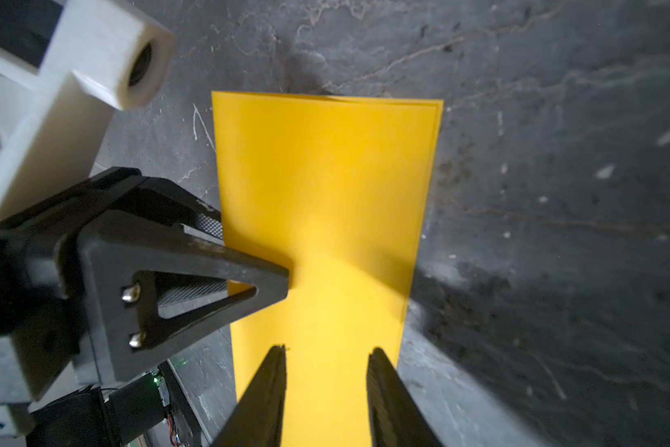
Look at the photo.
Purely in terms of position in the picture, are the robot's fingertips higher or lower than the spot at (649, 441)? higher
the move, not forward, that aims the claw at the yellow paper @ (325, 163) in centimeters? right: 0.1; up: 5.1
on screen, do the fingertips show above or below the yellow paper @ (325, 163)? below
